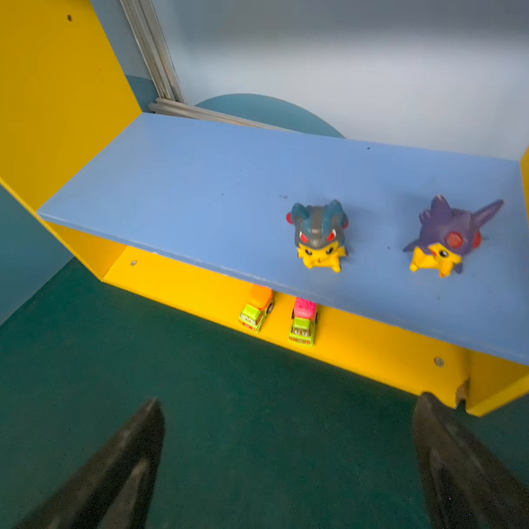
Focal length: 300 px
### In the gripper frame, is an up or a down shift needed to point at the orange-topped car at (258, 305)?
down

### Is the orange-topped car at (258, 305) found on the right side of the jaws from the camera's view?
no

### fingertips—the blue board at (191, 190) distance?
0.283 m

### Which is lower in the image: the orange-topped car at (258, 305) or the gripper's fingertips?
the gripper's fingertips

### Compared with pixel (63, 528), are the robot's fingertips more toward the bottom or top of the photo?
top

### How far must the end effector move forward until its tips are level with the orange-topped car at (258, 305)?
0.231 m

